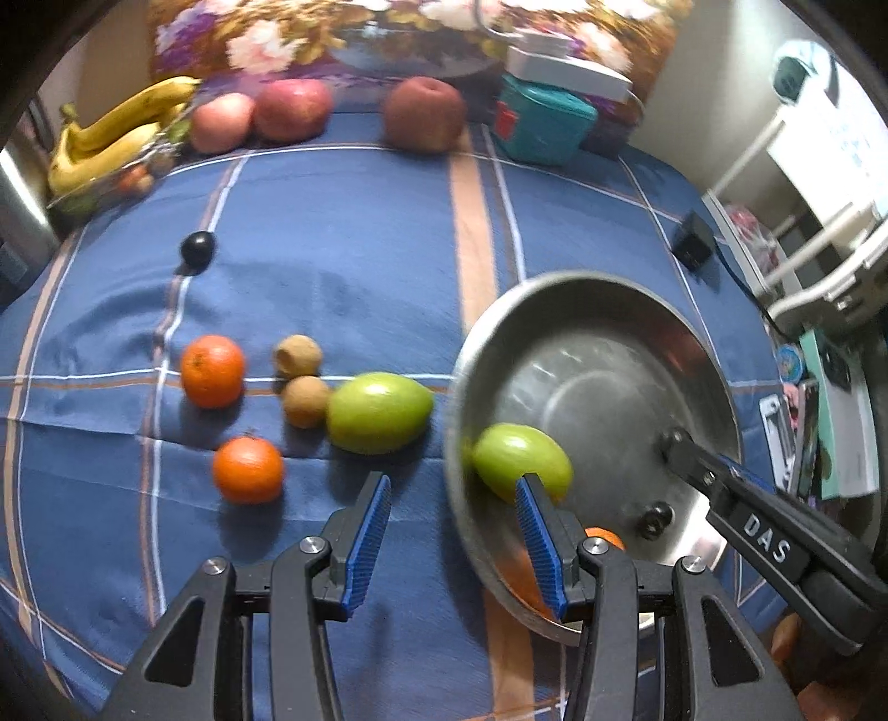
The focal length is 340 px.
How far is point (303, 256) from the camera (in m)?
0.199
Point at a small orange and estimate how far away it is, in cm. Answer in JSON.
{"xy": [214, 364], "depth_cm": 14.2}
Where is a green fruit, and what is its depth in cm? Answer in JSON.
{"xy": [377, 411], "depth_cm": 15.0}
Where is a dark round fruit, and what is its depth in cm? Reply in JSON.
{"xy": [198, 249], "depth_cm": 17.3}
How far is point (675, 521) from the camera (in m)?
0.196
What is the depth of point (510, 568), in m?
0.152
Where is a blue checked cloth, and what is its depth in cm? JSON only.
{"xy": [337, 236], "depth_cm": 20.7}
